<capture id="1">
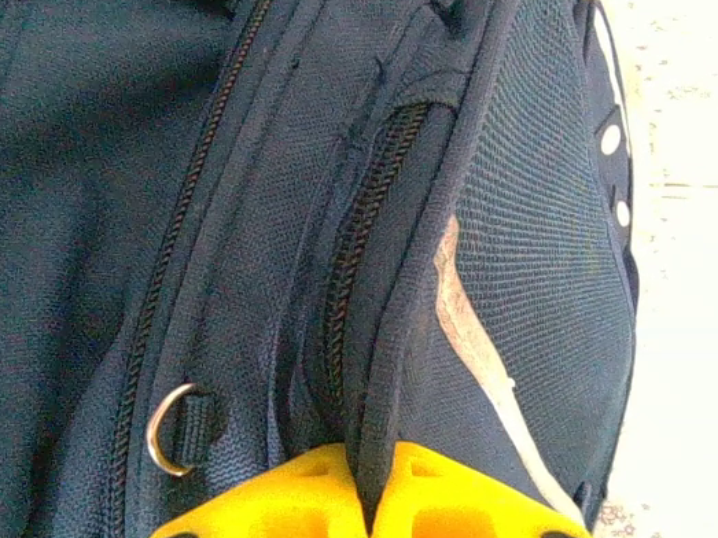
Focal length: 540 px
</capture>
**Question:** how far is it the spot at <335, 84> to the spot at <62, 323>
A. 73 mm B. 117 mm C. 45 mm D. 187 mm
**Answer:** A. 73 mm

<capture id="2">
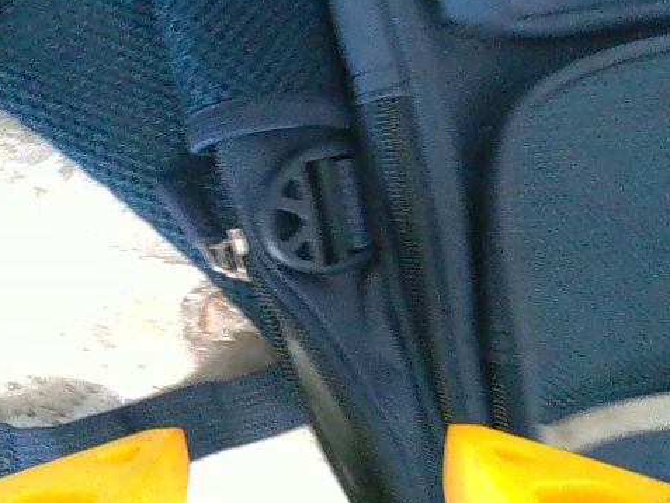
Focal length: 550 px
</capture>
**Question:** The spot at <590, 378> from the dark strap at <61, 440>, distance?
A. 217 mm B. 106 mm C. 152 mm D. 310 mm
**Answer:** C. 152 mm

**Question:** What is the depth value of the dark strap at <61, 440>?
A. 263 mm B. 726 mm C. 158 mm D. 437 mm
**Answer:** C. 158 mm

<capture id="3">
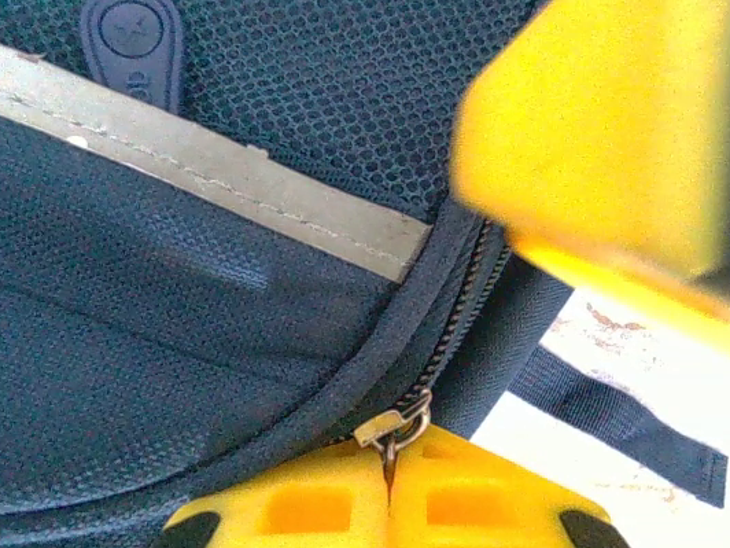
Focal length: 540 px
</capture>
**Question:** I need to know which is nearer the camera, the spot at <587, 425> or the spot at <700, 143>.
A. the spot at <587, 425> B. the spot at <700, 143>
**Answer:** B. the spot at <700, 143>

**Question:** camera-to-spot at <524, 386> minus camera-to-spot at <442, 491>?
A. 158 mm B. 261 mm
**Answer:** A. 158 mm

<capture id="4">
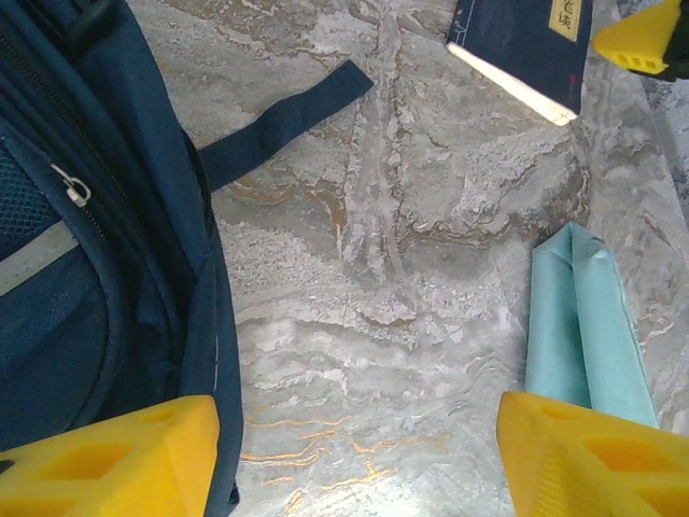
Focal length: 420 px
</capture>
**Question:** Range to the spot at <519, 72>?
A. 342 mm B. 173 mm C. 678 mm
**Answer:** A. 342 mm

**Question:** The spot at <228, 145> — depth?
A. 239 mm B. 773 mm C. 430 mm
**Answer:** A. 239 mm

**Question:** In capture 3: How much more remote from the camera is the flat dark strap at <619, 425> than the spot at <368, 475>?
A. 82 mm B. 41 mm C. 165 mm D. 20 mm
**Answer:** C. 165 mm

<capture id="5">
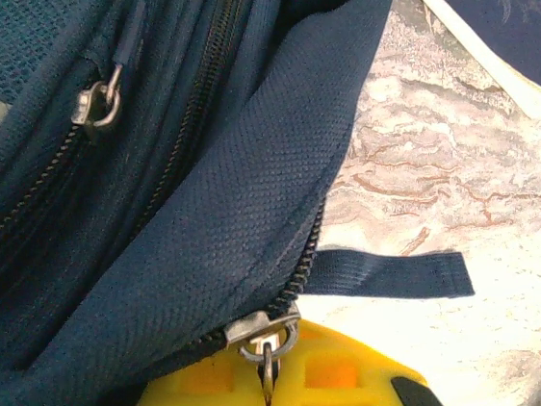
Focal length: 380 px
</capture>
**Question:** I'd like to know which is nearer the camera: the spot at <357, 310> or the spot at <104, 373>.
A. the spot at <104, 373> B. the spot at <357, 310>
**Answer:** A. the spot at <104, 373>

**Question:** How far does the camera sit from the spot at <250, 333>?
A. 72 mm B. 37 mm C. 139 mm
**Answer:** A. 72 mm

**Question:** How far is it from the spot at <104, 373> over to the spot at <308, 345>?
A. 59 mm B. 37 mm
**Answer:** B. 37 mm

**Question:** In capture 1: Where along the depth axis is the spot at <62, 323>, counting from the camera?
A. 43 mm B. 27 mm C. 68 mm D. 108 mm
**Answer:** D. 108 mm

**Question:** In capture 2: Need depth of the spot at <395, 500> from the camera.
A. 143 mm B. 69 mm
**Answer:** A. 143 mm

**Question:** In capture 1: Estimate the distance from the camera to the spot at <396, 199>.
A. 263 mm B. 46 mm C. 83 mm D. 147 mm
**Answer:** C. 83 mm

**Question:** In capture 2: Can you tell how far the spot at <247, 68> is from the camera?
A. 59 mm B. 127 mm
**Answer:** B. 127 mm

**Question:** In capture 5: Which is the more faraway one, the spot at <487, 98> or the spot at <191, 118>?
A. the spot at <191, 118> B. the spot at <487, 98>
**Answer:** B. the spot at <487, 98>

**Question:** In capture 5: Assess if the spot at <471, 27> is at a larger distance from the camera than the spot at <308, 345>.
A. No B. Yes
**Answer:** B. Yes

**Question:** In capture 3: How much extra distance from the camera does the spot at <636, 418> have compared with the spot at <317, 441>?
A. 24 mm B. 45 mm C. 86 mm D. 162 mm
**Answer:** D. 162 mm

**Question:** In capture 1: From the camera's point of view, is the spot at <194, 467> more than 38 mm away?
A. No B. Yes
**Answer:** B. Yes

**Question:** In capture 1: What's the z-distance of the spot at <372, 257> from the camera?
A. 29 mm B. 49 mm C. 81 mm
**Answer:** C. 81 mm

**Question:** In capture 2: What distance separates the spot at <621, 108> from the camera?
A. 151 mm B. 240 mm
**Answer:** A. 151 mm

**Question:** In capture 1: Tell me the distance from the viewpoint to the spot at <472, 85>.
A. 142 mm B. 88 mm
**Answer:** B. 88 mm

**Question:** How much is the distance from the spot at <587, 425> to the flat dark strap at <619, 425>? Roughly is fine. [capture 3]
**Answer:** 16 mm

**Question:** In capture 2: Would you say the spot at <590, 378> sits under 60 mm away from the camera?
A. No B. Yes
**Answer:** A. No

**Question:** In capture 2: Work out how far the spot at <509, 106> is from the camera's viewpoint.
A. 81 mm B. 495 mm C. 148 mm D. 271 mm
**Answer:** C. 148 mm

